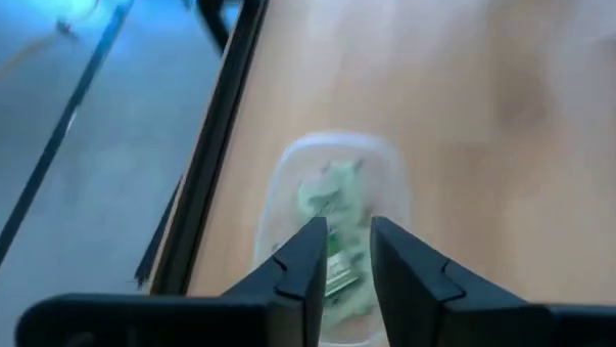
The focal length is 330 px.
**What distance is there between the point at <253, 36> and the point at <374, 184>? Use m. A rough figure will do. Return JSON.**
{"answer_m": 0.21}

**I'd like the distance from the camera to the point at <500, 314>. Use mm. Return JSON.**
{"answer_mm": 41}

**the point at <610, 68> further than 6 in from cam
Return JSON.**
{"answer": true}

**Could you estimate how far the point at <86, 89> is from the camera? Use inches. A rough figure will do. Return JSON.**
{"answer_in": 61}

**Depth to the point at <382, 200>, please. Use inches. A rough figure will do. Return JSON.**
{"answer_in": 11}

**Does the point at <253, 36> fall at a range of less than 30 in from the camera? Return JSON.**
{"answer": true}

